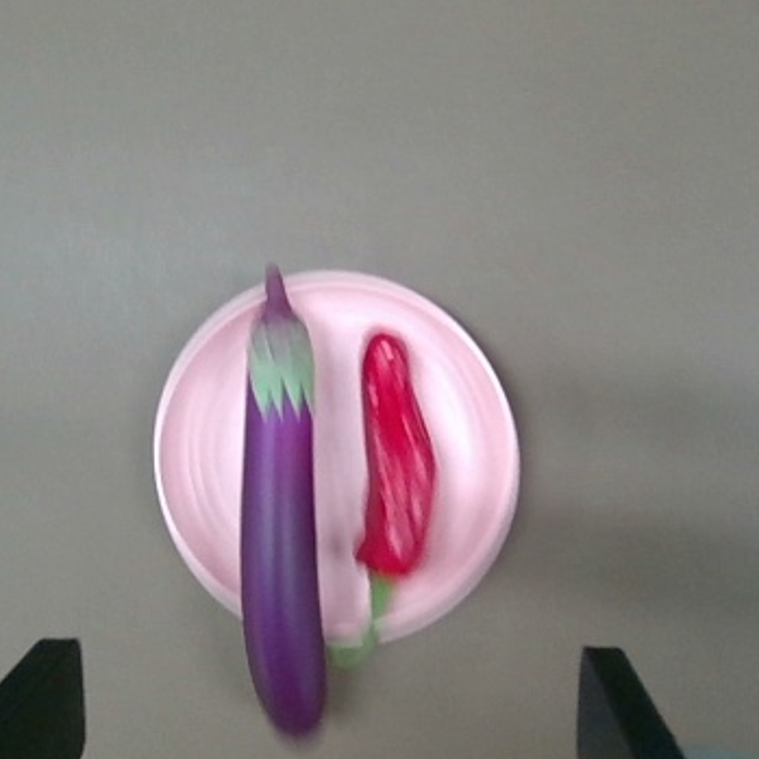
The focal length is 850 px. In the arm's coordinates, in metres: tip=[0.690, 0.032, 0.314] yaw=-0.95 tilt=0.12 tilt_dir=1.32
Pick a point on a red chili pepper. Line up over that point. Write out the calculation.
Red chili pepper: at (394, 431)
Where the gripper would land: (409, 495)
Gap right in the picture ≈ -0.007 m
Gap up in the picture ≈ 0.035 m
Picture right, in the arm's axes = (cos(yaw), sin(yaw)) = (cos(-0.95), sin(-0.95)) = (0.582, -0.813)
Picture up, in the arm's axes = (-sin(yaw), cos(yaw)) = (0.813, 0.582)
Move = gap right * picture right + gap up * picture up = -0.007 * (0.582, -0.813) + 0.035 * (0.813, 0.582) = (0.024, 0.026) m
Target = tip + move = (0.690, 0.032) + (0.024, 0.026) = (0.714, 0.058) m
Distance to move = sqrt(0.024^2 + 0.026^2) = 0.035 m
Lined up to begin with (within 0.02 m)? 0.035 >= 0.02, so no
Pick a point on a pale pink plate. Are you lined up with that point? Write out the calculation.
Pale pink plate: at (342, 307)
Where the gripper would land: (409, 495)
Gap right in the picture ≈ -0.036 m
Gap up in the picture ≈ 0.102 m
Picture right, in the arm's axes = (cos(yaw), sin(yaw)) = (cos(-0.95), sin(-0.95)) = (0.582, -0.813)
Picture up, in the arm's axes = (-sin(yaw), cos(yaw)) = (0.813, 0.582)
Move = gap right * picture right + gap up * picture up = -0.036 * (0.582, -0.813) + 0.102 * (0.813, 0.582) = (0.062, 0.089) m
Target = tip + move = (0.690, 0.032) + (0.062, 0.089) = (0.752, 0.121) m
Distance to move = sqrt(0.062^2 + 0.089^2) = 0.108 m
Lined up (within 0.02 m)? 0.108 >= 0.02, so no
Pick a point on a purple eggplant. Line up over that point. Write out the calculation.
Purple eggplant: at (283, 638)
Where the gripper would land: (409, 495)
Gap right in the picture ≈ -0.064 m
Gap up in the picture ≈ -0.069 m
Picture right, in the arm's axes = (cos(yaw), sin(yaw)) = (cos(-0.95), sin(-0.95)) = (0.582, -0.813)
Picture up, in the arm's axes = (-sin(yaw), cos(yaw)) = (0.813, 0.582)
Move = gap right * picture right + gap up * picture up = -0.064 * (0.582, -0.813) + (-0.069) * (0.813, 0.582) = (-0.093, 0.012) m
Target = tip + move = (0.690, 0.032) + (-0.093, 0.012) = (0.597, 0.044) m
Distance to move = sqrt((-0.093)^2 + 0.012^2) = 0.094 m
Lined up to begin with (within 0.02 m)? 0.094 >= 0.02, so no
